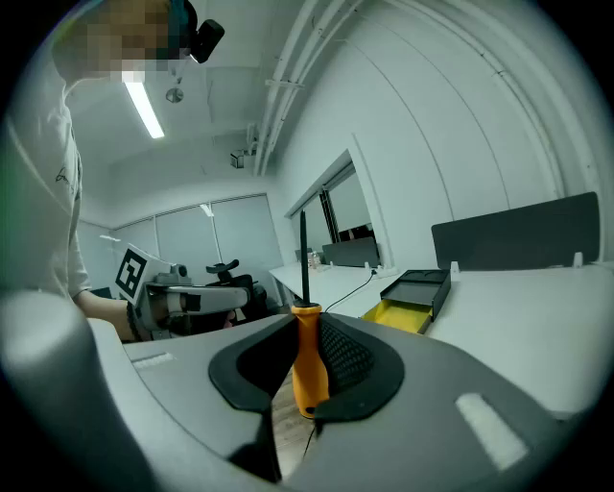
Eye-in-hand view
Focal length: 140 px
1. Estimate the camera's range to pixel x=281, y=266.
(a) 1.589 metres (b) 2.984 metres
(b)
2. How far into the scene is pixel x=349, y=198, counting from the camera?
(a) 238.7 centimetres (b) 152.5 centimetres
(b)
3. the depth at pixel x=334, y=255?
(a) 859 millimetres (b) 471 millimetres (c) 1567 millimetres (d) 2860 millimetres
(c)
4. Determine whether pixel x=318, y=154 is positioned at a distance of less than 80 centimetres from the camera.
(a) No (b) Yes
(a)
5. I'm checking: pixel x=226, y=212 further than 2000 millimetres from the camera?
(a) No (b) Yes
(b)
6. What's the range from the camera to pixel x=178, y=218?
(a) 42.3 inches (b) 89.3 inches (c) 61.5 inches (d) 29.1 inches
(b)
